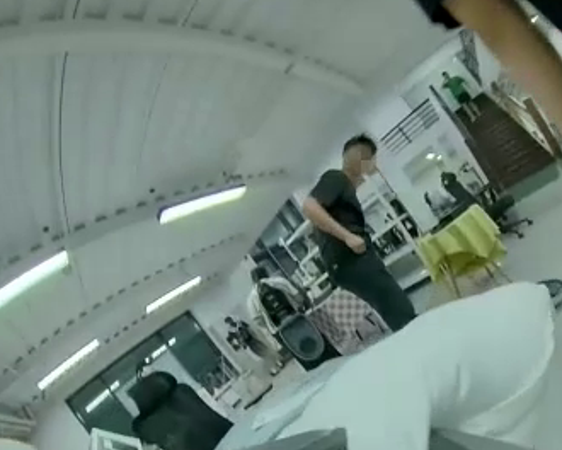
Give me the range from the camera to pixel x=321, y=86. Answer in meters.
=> Approx. 3.290 m.
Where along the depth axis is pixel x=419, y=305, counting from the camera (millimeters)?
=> Approx. 2587 mm.
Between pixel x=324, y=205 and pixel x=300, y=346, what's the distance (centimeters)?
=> Approx. 151.3 cm.
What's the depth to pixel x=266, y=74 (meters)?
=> Approx. 2.685 m.
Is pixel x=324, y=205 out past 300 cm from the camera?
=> No.
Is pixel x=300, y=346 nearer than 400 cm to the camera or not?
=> Yes.
